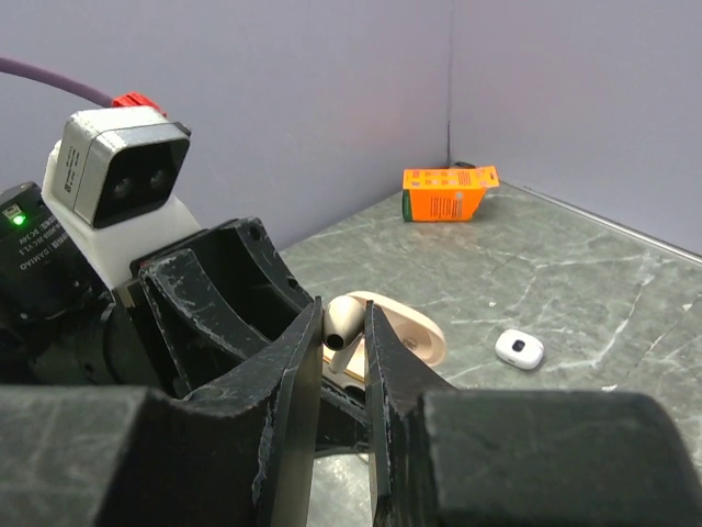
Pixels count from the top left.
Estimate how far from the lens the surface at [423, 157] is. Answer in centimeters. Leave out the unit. 92.9
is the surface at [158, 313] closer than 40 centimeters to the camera yes
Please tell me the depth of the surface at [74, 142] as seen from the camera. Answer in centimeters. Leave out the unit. 15.3
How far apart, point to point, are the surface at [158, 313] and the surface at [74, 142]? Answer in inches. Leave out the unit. 2.7
